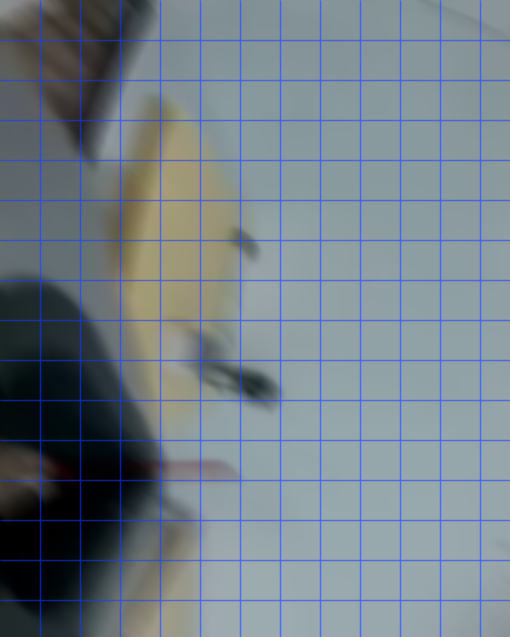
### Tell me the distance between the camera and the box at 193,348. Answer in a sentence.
From the viewpoint of this photo, the box at 193,348 is 64.3 centimetres away.

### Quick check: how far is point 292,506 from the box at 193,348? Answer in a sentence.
Taking depth into account, point 292,506 and the box at 193,348 are 73.9 centimetres apart.

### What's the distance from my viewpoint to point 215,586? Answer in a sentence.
The distance between the camera and point 215,586 comes out to 107.6 centimetres.

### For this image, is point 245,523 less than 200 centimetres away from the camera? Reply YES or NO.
YES

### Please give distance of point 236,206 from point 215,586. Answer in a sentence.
The actual distance between point 236,206 and point 215,586 is close to 140.5 centimetres.

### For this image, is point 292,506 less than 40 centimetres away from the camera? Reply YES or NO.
NO

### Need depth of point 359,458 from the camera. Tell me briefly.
The distance between the lens and point 359,458 is 96.8 centimetres.

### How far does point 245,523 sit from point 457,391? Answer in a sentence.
Taking depth into account, point 457,391 and point 245,523 are 90.2 centimetres apart.

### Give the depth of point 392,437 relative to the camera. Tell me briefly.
In camera coordinates, point 392,437 has a depth of 95.0 centimetres.

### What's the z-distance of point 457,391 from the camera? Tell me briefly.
In camera coordinates, point 457,391 has a depth of 91.1 centimetres.

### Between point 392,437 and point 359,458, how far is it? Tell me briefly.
The Euclidean distance from point 359,458 to point 392,437 measures 13.3 centimetres.

